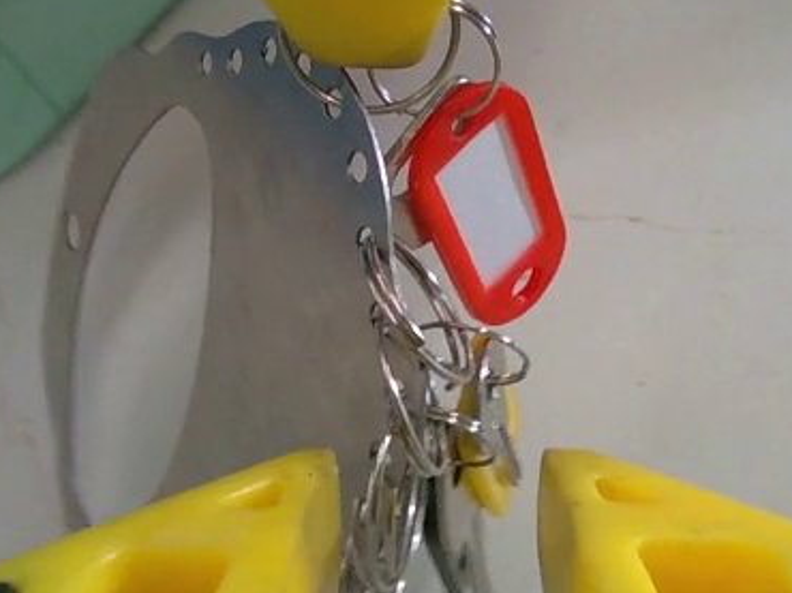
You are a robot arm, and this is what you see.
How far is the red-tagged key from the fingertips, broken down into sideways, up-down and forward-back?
Right by 0.3 inches, up by 0.7 inches, forward by 1.5 inches.
